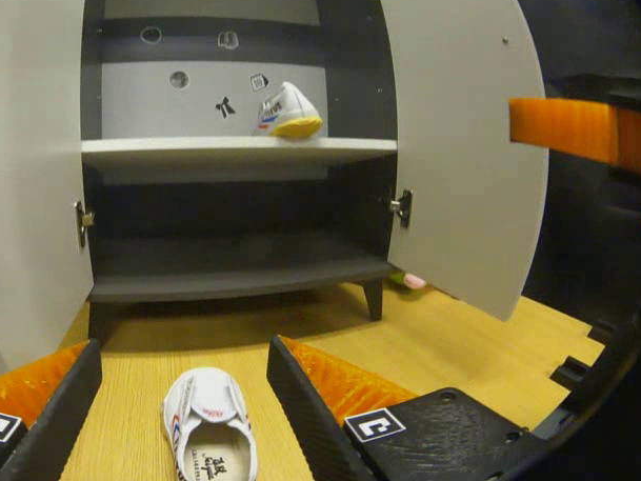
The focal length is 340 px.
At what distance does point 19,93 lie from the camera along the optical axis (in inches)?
5.83

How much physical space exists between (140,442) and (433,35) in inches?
25.65

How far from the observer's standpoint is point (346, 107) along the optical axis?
59.4cm

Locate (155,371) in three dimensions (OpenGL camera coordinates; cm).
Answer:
(-20.4, -21.1, -39.0)

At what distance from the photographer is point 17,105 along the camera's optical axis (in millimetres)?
149

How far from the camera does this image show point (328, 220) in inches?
28.63

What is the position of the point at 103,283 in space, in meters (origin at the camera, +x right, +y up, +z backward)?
(-0.273, -0.073, -0.369)

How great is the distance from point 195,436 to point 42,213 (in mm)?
293

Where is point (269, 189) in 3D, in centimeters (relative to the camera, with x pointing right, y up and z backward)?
(-10.0, 11.5, -66.6)

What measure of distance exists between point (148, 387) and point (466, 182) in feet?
1.59

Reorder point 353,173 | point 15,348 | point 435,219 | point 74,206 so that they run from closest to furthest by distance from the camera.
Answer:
point 15,348
point 74,206
point 435,219
point 353,173

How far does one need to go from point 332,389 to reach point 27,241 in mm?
240

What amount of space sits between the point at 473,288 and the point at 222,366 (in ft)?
1.13

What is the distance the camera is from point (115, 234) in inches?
21.86

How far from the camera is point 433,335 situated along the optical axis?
21.50 inches

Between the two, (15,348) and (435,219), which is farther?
(435,219)

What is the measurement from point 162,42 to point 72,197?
1.339 feet

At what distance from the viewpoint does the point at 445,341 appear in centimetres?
52.5

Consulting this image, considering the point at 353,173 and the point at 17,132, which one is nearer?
the point at 17,132

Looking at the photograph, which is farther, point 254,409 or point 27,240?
point 254,409

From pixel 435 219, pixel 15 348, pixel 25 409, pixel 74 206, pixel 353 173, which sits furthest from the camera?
pixel 353 173

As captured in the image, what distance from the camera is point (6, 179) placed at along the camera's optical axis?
0.15 meters

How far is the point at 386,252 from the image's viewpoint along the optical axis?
0.55m
